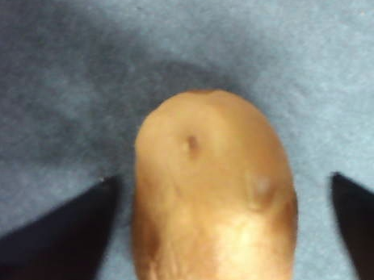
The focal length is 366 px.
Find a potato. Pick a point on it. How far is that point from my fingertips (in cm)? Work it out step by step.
Where the fingertips would meet: at (224, 185), depth ~ 13.3 cm
Potato: at (215, 200), depth ~ 10.6 cm
Forward = object depth - fingertip depth = 10.6 - 13.3 = -2.7 cm
Right of the fingertips ~ -0.3 cm
Down from the fingertips ~ -0.1 cm
Distance = sqrt(forward**2 + right**2 + down**2) = sqrt((-2.7)**2 + (-0.3)**2 + (-0.1)**2) = 2.7 cm
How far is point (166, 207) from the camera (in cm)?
10.7
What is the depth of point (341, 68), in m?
0.162
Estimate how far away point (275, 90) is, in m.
0.159
